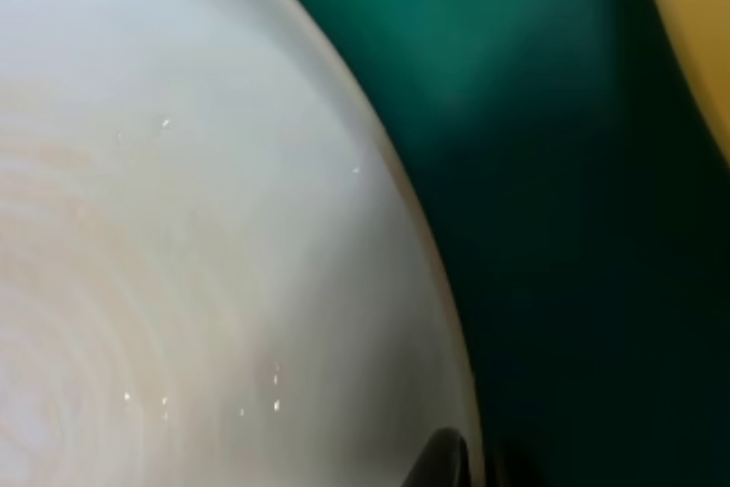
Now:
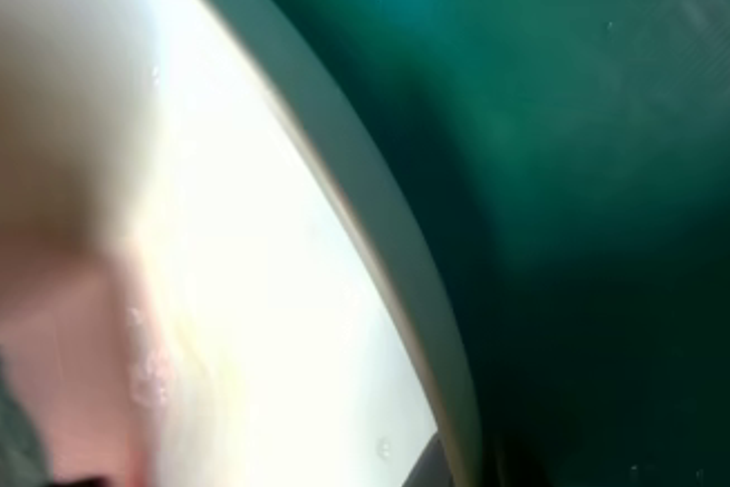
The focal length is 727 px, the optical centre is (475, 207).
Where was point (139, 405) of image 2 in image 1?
out of view
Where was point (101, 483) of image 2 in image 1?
out of view
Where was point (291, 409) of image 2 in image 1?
out of view
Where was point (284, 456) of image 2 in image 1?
out of view
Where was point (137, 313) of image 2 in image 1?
out of view
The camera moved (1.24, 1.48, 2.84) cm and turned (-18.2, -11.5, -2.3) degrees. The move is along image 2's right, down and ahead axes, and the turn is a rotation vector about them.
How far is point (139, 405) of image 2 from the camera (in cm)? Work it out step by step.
Match in image 1: out of view, so can't triangulate
Depth ≈ 12.7 cm
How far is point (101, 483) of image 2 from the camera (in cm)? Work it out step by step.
Match in image 1: out of view, so can't triangulate
Depth ≈ 12.5 cm
